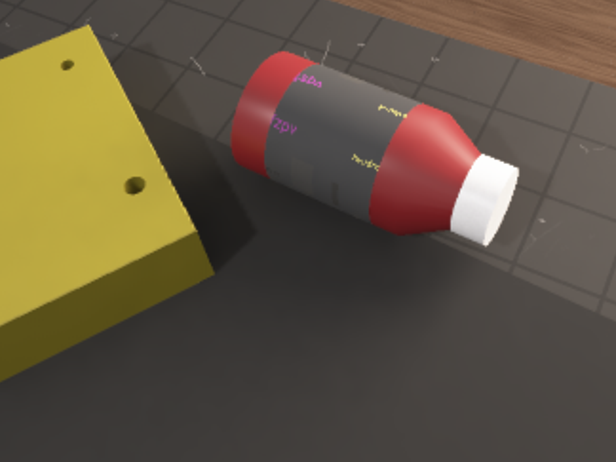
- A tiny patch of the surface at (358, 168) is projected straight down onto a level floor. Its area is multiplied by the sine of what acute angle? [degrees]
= 42
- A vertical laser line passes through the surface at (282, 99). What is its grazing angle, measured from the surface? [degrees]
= 71
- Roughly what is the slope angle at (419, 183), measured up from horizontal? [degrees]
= 49
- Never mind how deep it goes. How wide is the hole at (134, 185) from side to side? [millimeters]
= 8
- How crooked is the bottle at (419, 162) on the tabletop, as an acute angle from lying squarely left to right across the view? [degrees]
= 31
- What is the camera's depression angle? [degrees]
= 58
